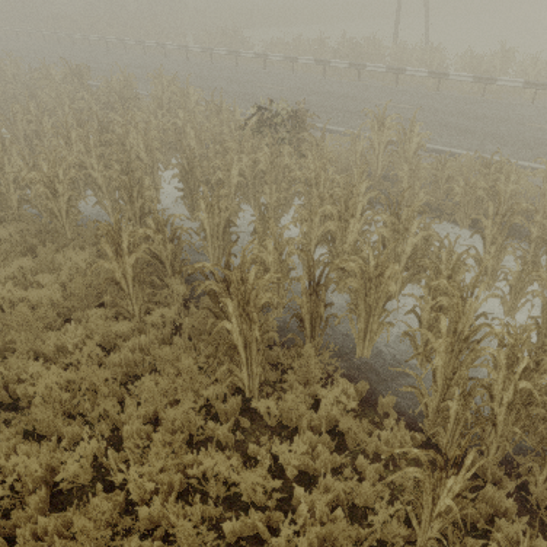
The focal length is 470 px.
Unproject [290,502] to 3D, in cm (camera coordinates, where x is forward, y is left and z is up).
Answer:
(496, -19, -253)

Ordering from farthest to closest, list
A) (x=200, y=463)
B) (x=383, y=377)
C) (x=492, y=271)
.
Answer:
(x=492, y=271) → (x=383, y=377) → (x=200, y=463)

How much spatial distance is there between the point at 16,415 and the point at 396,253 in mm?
6014

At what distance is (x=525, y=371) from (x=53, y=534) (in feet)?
16.8

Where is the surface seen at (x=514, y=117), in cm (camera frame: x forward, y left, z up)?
(1634, -849, 544)

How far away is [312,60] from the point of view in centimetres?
2395

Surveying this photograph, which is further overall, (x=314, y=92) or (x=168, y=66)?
(x=168, y=66)

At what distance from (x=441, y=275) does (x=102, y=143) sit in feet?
31.7

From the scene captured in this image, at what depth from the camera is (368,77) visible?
80.0ft

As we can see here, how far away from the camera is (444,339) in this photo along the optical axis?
15.5ft

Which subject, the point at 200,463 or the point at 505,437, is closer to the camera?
the point at 505,437

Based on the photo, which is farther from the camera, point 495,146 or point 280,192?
point 495,146

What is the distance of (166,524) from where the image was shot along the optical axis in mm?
4773

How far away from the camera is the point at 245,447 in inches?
221

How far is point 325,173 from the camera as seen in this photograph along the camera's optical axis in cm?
974

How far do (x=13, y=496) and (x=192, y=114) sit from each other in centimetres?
1192

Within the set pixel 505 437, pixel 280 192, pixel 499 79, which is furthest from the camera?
pixel 499 79

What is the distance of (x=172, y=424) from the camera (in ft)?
18.8

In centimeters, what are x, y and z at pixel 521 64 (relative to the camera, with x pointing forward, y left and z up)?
(2173, -1156, 961)

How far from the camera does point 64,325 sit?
773 cm
